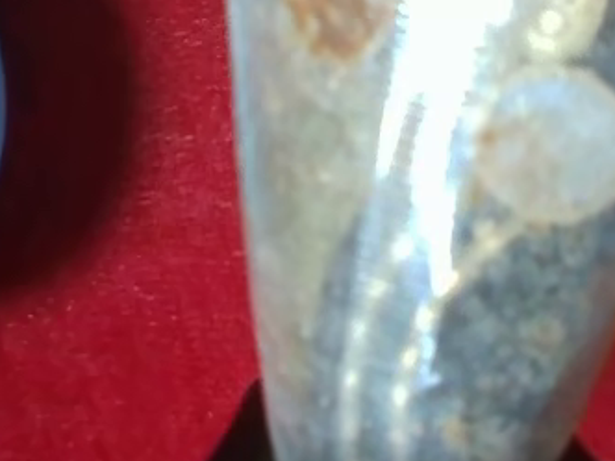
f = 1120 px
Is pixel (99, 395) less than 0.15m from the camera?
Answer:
no
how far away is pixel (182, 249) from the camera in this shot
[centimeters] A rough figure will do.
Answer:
25
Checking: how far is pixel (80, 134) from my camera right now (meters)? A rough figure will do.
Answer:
0.24
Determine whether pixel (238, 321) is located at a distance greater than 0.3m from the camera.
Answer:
no
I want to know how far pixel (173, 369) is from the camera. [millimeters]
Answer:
253
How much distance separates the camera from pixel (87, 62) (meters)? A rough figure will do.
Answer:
0.24
